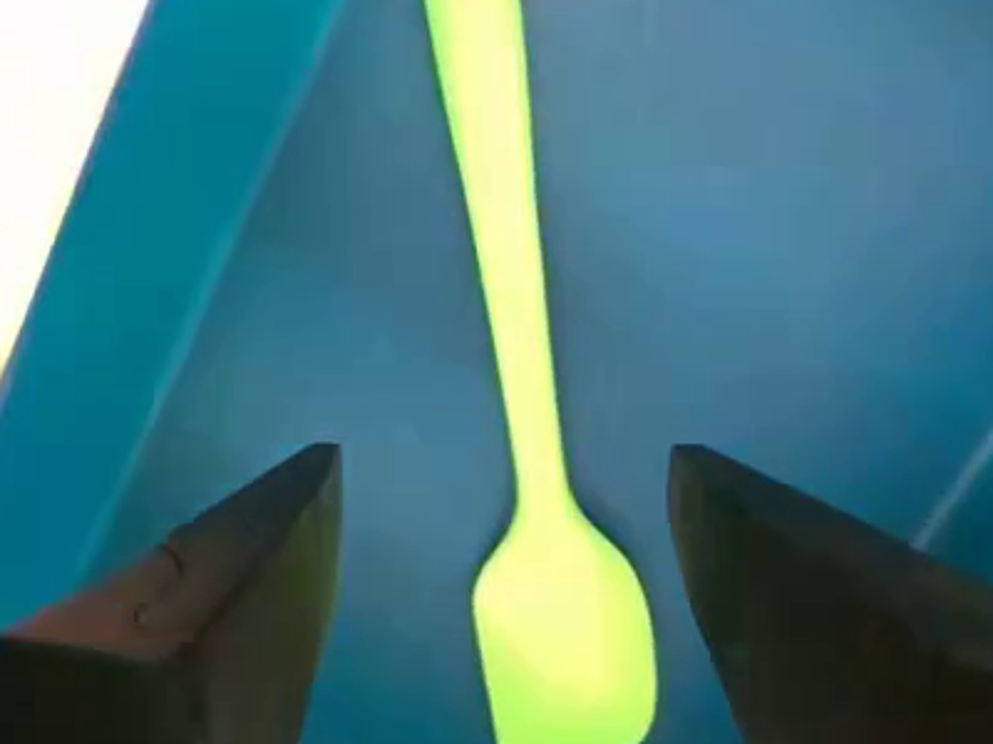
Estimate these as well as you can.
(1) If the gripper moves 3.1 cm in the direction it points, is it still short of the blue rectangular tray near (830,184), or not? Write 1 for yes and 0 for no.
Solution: 1
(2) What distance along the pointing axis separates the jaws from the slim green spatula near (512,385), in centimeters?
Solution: 5.7 cm.
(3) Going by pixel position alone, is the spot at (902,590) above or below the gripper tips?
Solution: Below.
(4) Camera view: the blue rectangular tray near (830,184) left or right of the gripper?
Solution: Right.
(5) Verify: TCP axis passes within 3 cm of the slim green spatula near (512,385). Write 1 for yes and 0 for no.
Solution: 1
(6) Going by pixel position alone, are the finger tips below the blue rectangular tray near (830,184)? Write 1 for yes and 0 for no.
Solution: 1.
